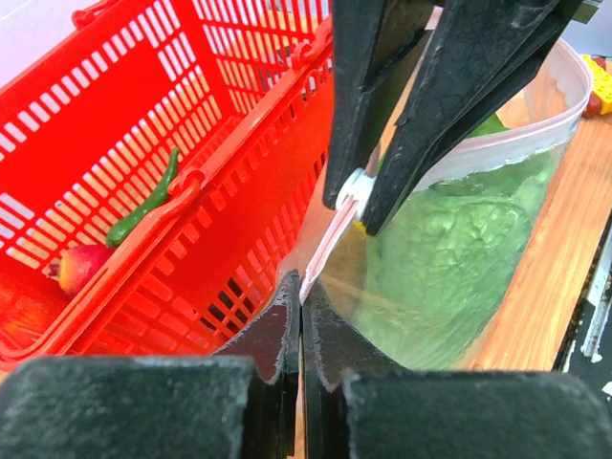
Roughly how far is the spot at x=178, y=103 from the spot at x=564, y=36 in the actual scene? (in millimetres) 611
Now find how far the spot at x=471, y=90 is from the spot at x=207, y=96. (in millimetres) 598
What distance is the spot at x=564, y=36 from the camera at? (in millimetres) 653
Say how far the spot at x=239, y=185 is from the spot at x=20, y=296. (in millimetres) 244
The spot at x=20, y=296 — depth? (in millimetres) 387
